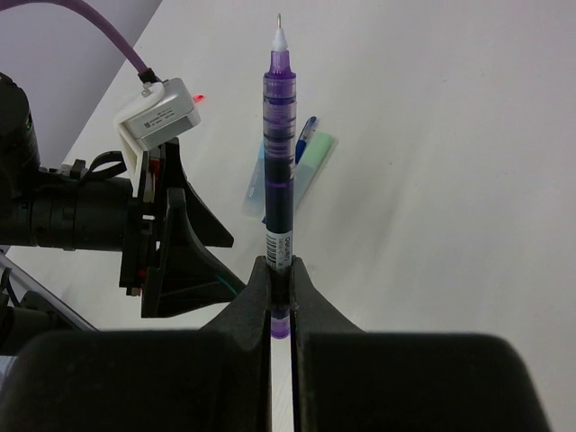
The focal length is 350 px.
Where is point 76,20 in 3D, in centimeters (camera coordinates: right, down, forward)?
(-43.0, -40.4, 71.5)

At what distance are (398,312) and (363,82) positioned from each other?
281 mm

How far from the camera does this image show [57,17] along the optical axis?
68.7 cm

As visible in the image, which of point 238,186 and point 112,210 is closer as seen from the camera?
point 112,210

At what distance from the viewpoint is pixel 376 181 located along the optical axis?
1.231 feet

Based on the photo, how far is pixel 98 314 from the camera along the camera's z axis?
19.17 inches

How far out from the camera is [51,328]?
49.0 cm

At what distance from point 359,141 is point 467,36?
170 millimetres

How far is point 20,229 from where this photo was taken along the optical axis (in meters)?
0.221

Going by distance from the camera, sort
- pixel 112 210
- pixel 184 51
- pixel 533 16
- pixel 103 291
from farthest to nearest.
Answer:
pixel 184 51 → pixel 103 291 → pixel 533 16 → pixel 112 210

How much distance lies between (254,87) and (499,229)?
0.381 m

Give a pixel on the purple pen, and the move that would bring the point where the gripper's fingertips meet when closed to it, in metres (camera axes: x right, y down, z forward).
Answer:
[277, 153], offset (-0.001, -0.040, -0.044)

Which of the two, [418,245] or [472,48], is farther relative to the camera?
[472,48]

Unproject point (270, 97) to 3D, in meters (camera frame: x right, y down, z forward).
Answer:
(-0.004, -0.033, 0.097)

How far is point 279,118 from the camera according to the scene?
0.099 meters

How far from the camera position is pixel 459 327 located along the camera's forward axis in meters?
0.290

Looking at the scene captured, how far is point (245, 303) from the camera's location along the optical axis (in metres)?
0.096

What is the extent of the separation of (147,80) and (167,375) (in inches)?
9.14
